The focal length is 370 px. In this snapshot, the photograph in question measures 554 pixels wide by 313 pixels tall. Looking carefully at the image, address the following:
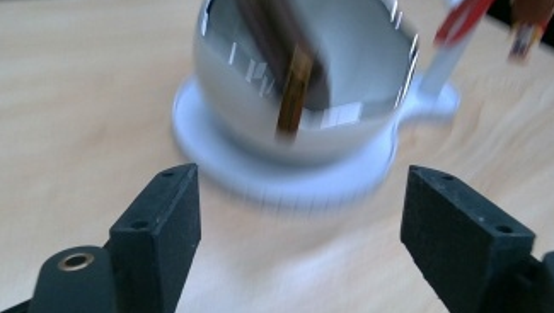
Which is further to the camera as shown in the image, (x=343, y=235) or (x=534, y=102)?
(x=534, y=102)

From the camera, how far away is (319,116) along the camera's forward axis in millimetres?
194

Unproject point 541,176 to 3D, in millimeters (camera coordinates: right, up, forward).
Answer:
(212, -16, 301)

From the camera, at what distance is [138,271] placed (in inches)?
2.68

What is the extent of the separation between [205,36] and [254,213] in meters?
0.11

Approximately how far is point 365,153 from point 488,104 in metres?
0.19

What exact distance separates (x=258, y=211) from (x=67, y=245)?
108 millimetres

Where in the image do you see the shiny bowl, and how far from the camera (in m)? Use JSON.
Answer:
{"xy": [370, 62], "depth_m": 0.262}

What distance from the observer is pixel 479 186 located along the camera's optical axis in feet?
0.92

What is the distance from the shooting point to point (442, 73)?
316mm

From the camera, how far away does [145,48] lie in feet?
1.14

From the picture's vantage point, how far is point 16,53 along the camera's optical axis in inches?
12.11

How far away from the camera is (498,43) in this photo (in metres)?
0.49

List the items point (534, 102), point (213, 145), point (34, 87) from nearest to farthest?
point (213, 145) < point (34, 87) < point (534, 102)

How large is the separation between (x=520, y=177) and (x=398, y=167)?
10.3 cm

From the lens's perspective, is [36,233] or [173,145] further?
[173,145]

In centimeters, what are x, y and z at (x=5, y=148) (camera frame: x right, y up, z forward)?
(-17.4, 0.5, 23.1)

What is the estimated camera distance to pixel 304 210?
23.2cm
